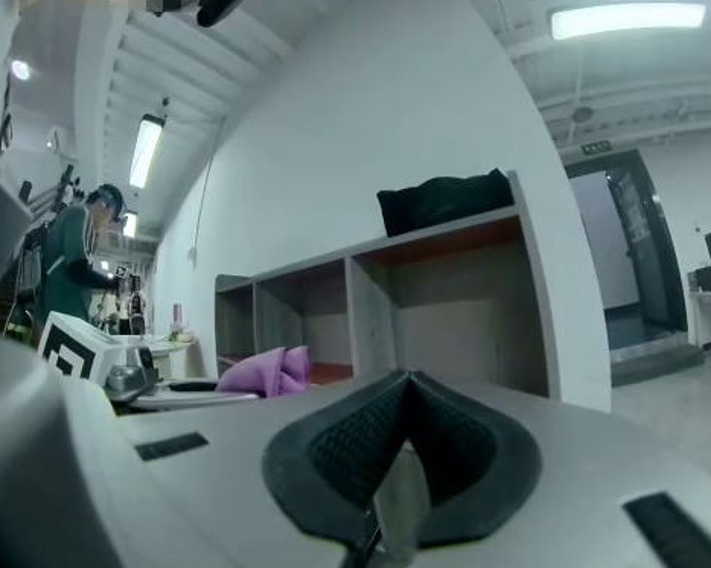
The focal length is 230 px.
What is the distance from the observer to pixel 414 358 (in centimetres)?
41.9

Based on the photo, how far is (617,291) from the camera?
1862 mm

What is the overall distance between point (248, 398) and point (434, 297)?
0.326m

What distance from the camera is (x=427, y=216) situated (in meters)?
0.320

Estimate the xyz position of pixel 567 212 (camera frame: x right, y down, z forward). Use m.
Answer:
(0.326, -0.106, 0.249)

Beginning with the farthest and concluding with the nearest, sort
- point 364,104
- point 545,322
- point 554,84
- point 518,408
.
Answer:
point 554,84 → point 364,104 → point 545,322 → point 518,408

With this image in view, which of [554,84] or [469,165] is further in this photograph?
[554,84]

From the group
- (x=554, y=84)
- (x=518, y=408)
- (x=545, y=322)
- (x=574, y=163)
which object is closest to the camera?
(x=518, y=408)

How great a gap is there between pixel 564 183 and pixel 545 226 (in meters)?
0.083

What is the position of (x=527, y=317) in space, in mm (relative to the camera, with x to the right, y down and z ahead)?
(262, 60, 292)

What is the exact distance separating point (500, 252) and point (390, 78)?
0.597 m

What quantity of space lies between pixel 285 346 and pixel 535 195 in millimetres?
642

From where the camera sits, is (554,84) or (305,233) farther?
(554,84)

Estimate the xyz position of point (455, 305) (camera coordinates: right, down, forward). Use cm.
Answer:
(17.2, 4.0, 37.1)

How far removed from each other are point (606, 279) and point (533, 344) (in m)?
3.517

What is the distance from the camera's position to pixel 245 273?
3.007 ft

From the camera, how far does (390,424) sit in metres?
0.085

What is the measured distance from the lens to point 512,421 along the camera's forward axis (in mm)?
51

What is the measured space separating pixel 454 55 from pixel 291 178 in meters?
0.636

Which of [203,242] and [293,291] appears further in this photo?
[203,242]

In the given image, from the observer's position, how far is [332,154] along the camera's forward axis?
625mm

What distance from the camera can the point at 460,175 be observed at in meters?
0.373

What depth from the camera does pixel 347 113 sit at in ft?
1.983
